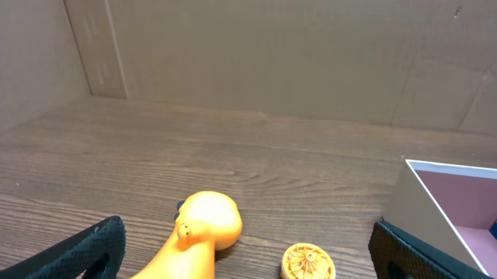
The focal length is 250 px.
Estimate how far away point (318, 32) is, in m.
0.512
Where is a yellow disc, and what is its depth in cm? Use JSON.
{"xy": [306, 262], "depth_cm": 24.8}
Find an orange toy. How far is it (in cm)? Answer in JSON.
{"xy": [207, 227], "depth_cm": 23.3}
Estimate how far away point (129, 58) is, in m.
0.608
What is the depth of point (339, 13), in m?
0.490
